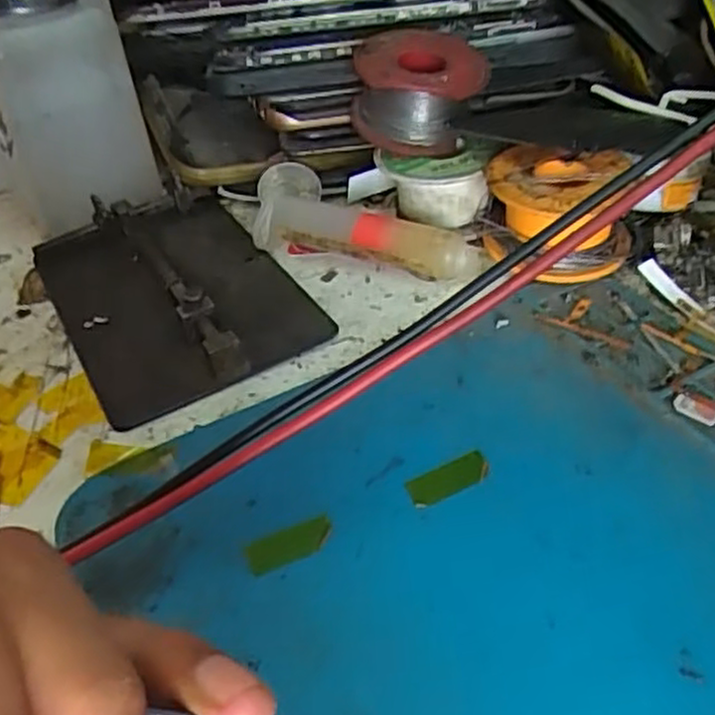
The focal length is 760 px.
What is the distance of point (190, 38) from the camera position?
390mm

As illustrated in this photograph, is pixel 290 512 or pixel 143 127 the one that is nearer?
pixel 290 512

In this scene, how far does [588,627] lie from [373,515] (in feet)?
0.192

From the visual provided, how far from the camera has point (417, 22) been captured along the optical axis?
31.4 cm

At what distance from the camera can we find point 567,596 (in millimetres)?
182

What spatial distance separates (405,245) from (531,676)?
0.158 m

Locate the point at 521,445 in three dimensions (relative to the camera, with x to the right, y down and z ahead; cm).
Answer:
(4.7, 2.5, 21.5)

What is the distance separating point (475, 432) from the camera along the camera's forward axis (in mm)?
219

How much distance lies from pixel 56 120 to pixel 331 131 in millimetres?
108

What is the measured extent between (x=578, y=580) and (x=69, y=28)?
25.7cm

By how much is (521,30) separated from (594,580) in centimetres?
23.6

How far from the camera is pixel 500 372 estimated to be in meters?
0.236

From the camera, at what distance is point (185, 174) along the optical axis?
1.056ft

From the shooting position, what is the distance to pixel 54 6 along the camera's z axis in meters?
0.285

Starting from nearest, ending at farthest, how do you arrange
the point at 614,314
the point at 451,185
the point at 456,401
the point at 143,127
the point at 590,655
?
the point at 590,655 → the point at 456,401 → the point at 614,314 → the point at 451,185 → the point at 143,127

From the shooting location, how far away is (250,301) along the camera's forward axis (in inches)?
10.72

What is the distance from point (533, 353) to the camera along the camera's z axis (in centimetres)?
24.2

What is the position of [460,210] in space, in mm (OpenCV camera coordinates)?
(40, -57, 293)

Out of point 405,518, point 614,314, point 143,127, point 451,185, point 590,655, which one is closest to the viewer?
point 590,655

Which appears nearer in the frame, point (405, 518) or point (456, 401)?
point (405, 518)

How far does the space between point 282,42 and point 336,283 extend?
11.5 cm

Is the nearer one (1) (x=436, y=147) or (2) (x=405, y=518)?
(2) (x=405, y=518)

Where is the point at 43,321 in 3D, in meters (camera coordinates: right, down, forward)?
(-0.116, -0.013, 0.282)
